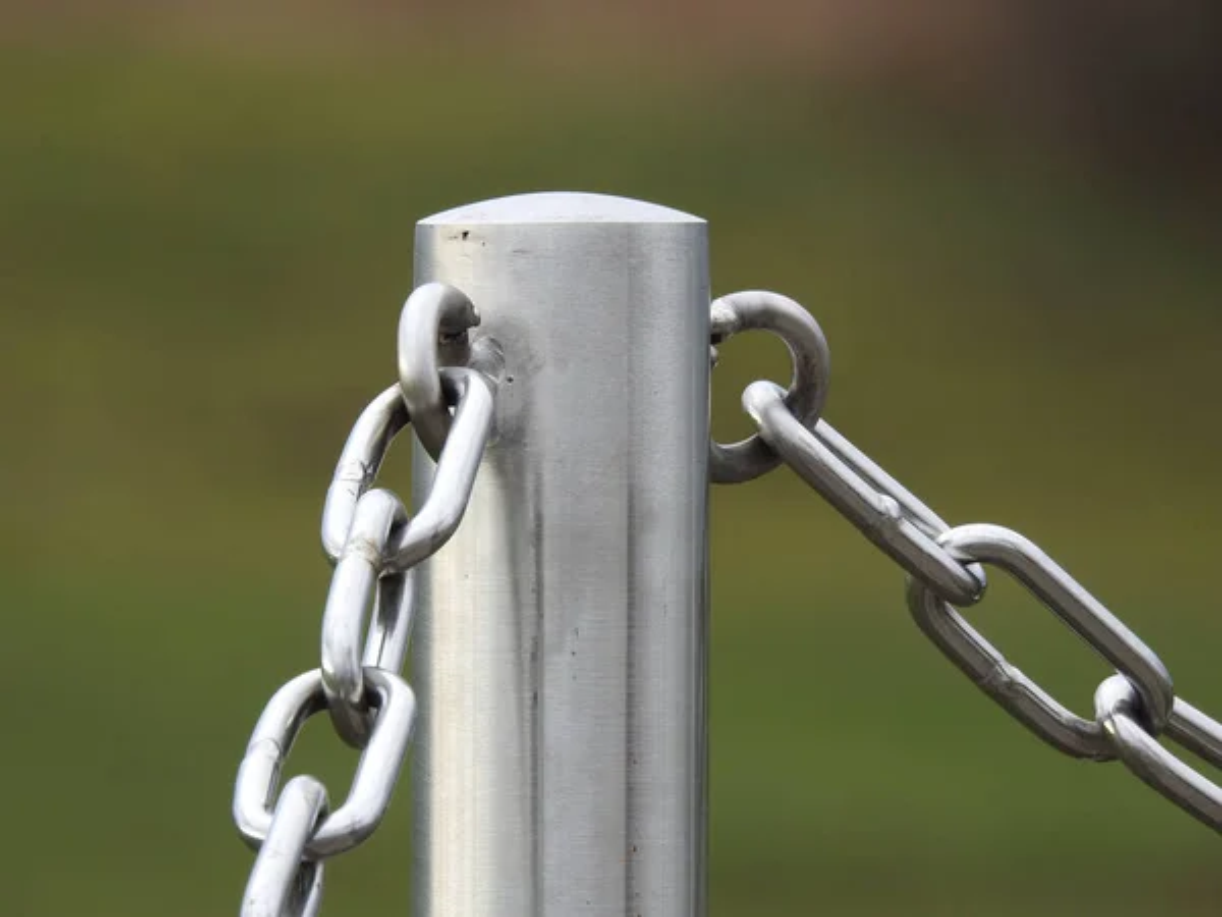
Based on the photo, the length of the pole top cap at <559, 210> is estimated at 0.060 m.
